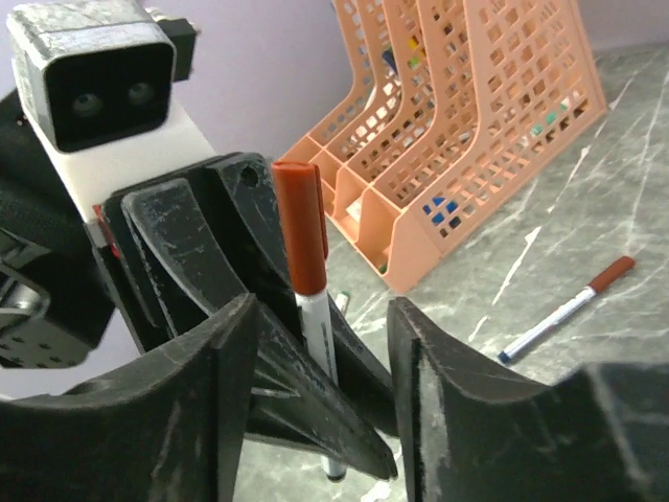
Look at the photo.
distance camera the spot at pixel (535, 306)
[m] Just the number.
0.419
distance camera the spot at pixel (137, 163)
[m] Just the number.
0.173
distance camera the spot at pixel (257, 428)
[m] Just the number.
0.171
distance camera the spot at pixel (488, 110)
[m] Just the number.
0.452
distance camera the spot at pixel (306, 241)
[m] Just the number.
0.130
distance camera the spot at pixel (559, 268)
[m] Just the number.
0.428
